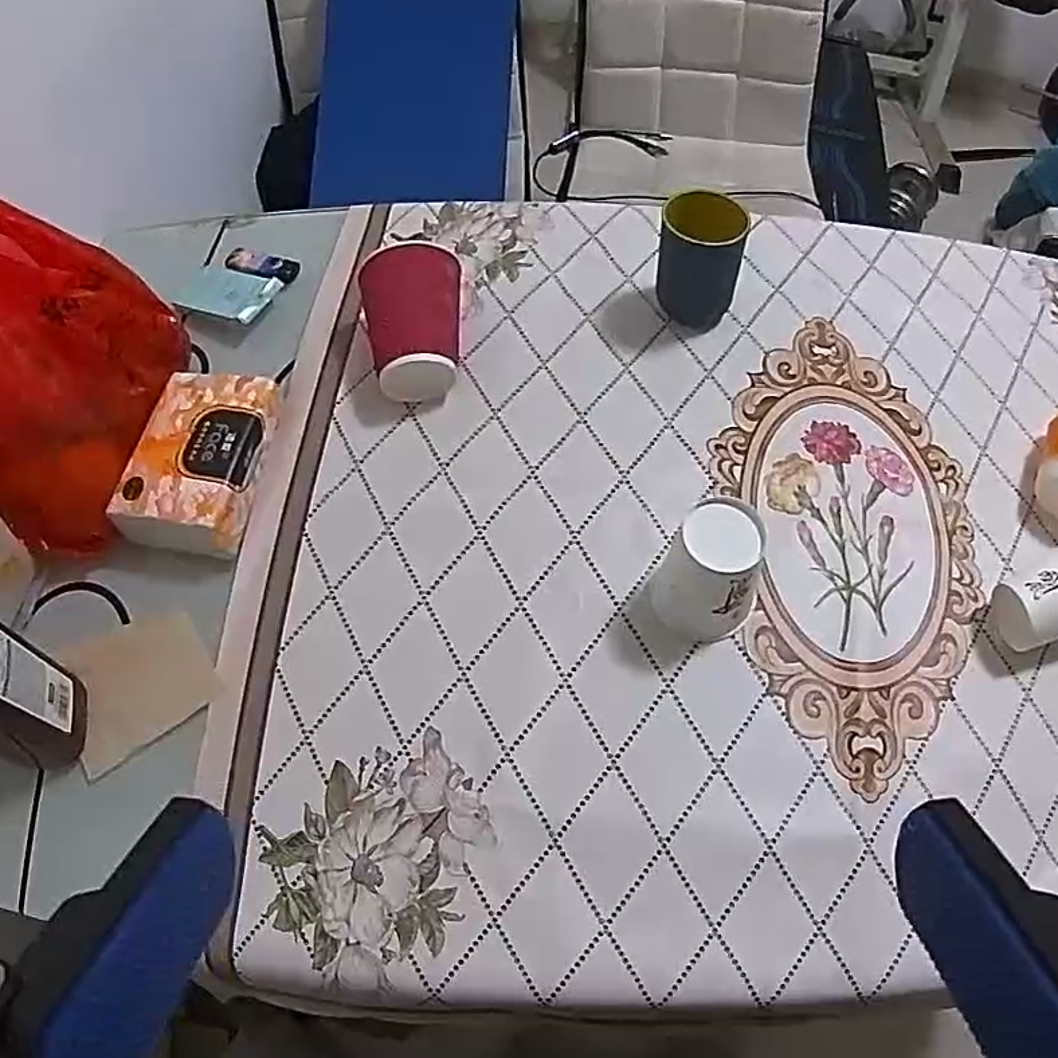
**Question:** In 'from the camera, the red cup at (411, 322) is on the ___ of the dark blue cup at (700, 258)', which option is incorrect, left or right? Format: JSON
**Answer:** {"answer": "right"}

**Question:** If a printed copy of the photo were rotated by 180 degrees once, where would the white cup at (706, 567) be, right or left? Format: JSON
**Answer:** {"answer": "left"}

**Question:** Taking horizontal pixel position as a number rising toward the right, does the dark blue cup at (700, 258) score lower than the red cup at (411, 322)? Format: JSON
**Answer:** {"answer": "no"}

**Question:** Which side, left or right, should the arm veer to avoid clipping the tissue box at (200, 457)? Format: JSON
**Answer:** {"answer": "right"}

